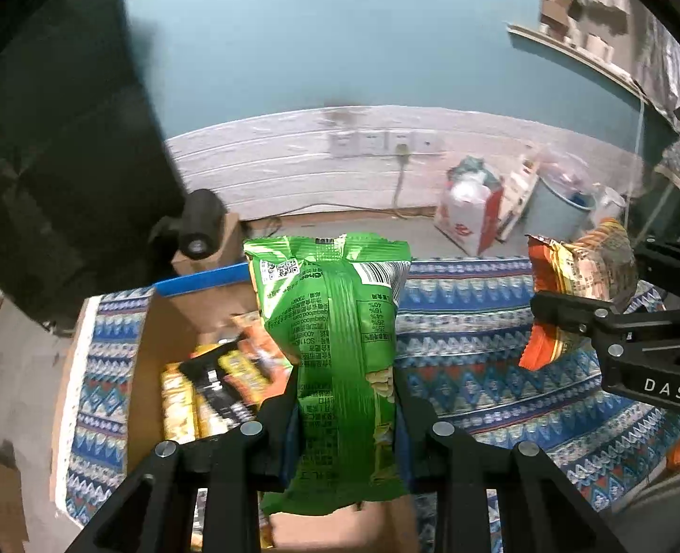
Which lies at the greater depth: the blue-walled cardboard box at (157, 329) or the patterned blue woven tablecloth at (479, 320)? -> patterned blue woven tablecloth
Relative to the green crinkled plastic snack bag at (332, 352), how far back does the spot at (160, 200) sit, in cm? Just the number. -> 63.0
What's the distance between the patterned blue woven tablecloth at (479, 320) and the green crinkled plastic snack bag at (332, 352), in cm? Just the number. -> 31.4
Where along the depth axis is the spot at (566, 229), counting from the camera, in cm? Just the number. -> 75.8
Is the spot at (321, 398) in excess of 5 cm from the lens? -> yes
